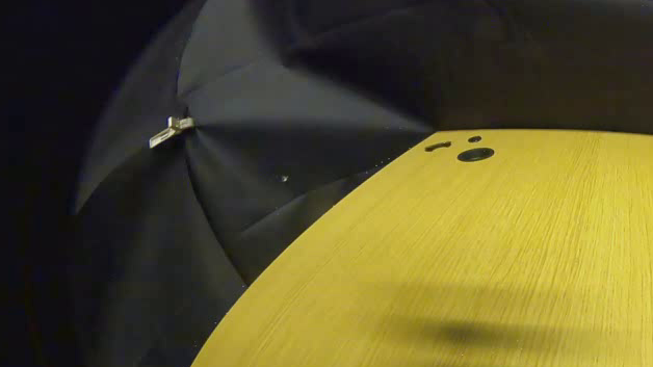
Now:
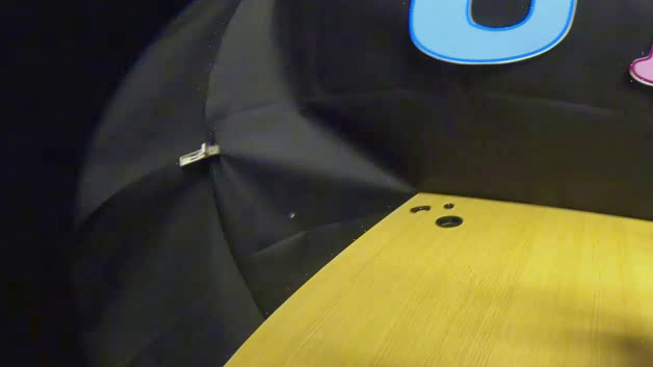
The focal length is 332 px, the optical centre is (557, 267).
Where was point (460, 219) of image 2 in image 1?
[490, 151]
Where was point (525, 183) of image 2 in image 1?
[575, 104]
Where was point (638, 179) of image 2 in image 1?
out of view
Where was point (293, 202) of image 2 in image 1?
[283, 162]
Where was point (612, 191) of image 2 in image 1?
out of view
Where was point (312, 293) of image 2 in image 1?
[287, 270]
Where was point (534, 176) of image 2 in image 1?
[587, 93]
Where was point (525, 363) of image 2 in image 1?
[625, 365]
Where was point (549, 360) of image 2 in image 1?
out of view
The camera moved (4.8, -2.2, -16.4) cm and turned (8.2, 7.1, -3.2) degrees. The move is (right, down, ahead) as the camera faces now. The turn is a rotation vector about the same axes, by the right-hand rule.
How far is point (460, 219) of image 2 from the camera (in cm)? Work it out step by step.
Match in image 1: (490, 151)
Lens distortion: too large to triangulate
Depth by eye: about 63.5 cm
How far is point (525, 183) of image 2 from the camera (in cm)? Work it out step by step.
Match in image 1: (575, 104)
Lens distortion: too large to triangulate
Depth by eye: about 65.1 cm
